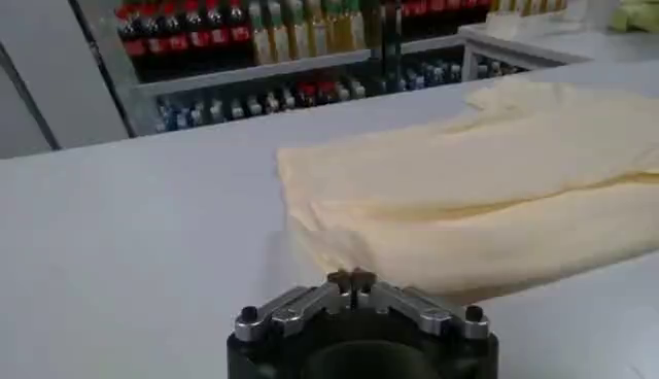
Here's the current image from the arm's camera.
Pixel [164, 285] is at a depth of 28.5 centimeters.
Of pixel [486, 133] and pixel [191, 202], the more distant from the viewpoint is pixel [486, 133].
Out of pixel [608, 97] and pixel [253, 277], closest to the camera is pixel [253, 277].
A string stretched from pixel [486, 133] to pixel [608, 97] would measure 24.6 centimeters.
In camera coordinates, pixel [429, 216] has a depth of 33.2 centimeters.
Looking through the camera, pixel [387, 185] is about 38.2 centimeters away.
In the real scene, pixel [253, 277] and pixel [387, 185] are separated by 18.0 centimeters, point to point.
